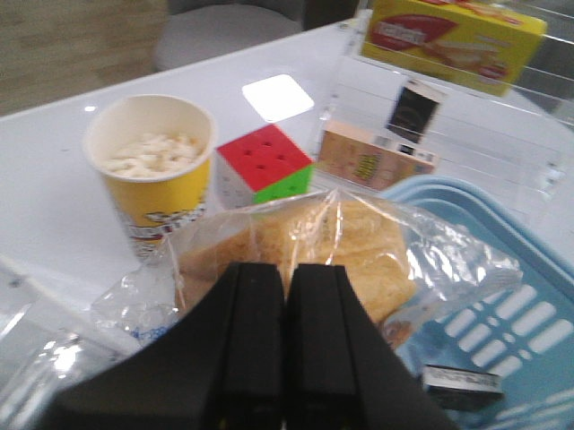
I'd like the distance from the camera to the bread @ column 306, row 247.
(A) 5.4 inches
(B) 3.0 inches
(C) 0.9 inches
(D) 1.6 inches
Answer:
A
I'd like the distance from the camera to the tissue @ column 462, row 383.
(A) 8.6 inches
(B) 4.6 inches
(C) 16.1 inches
Answer:
C
I'd like the distance from the camera to the surface at column 540, row 193.
(A) 46.4 inches
(B) 26.4 inches
(C) 15.0 inches
Answer:
B
